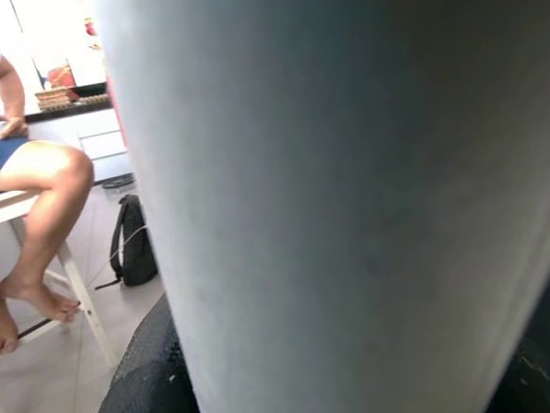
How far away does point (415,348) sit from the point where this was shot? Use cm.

6.2 centimeters

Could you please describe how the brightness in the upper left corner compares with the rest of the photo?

The upper left corner is very bright and washed out, while the rest of the photo is dimmer.

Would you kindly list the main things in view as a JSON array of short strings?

["large grey surface in the foreground", "seated person with bare legs", "white stool or chair", "black backpack", "white drawers", "dark countertop", "woven basket", "light grey floor", "dark fabric"]

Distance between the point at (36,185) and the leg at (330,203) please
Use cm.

109.0 centimeters

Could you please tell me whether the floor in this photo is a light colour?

Yes, the floor is a light grey.

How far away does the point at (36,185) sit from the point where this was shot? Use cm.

94.8 centimeters

